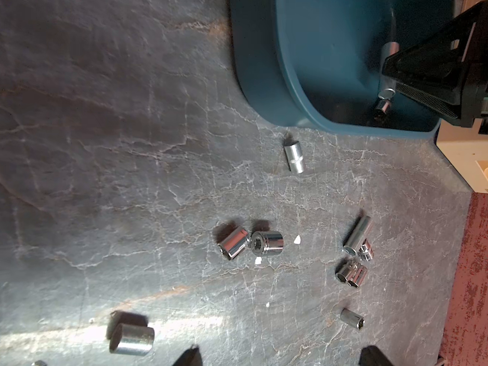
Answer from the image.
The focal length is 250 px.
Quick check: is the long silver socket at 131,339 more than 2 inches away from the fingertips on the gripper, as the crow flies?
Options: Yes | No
Yes
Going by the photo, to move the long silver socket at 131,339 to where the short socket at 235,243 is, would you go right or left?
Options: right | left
right
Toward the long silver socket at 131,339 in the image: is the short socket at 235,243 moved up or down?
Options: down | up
down
